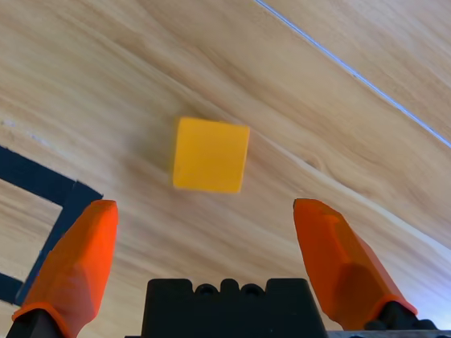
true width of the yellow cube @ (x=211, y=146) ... 1.5 inches
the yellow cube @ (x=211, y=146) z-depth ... 6.7 inches
